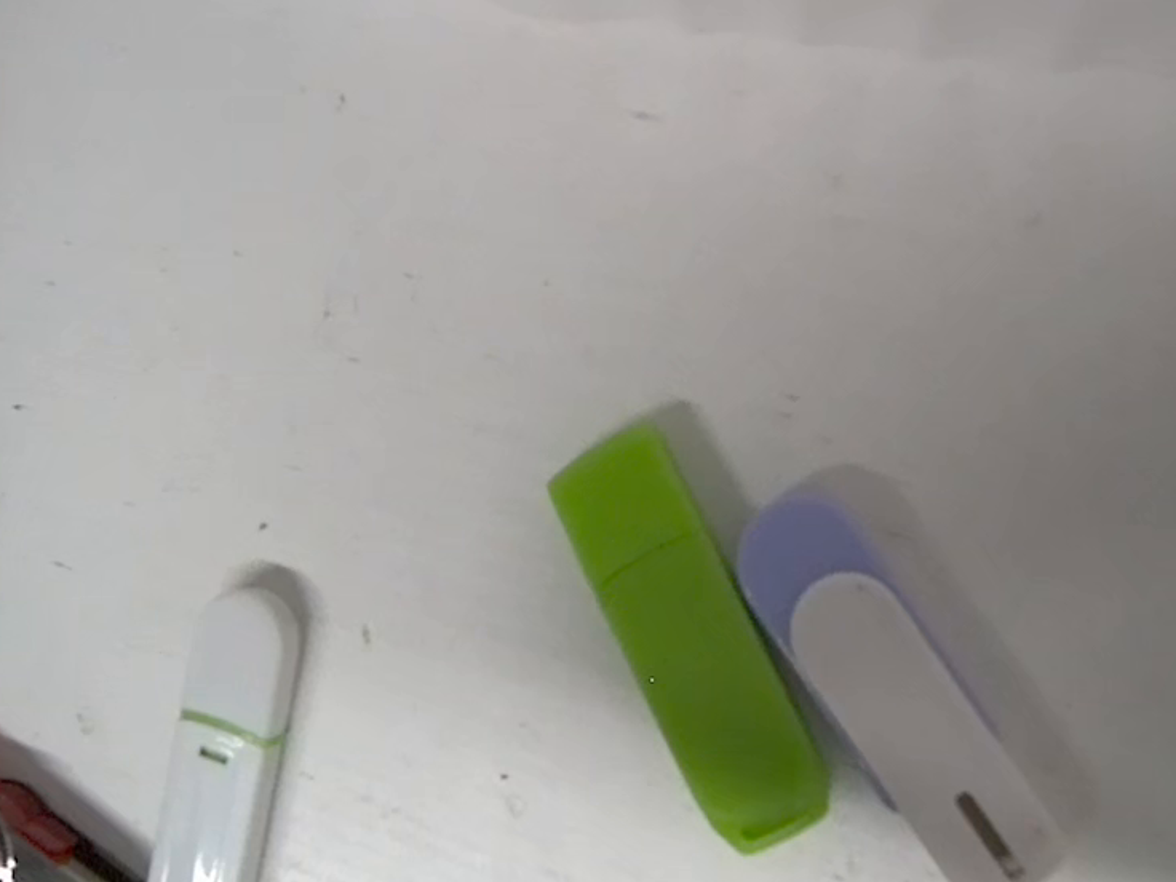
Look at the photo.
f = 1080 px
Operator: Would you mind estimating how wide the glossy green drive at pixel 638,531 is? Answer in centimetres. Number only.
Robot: 1.7
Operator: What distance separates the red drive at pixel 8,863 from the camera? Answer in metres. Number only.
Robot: 0.176
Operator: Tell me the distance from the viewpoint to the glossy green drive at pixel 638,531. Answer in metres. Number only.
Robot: 0.151
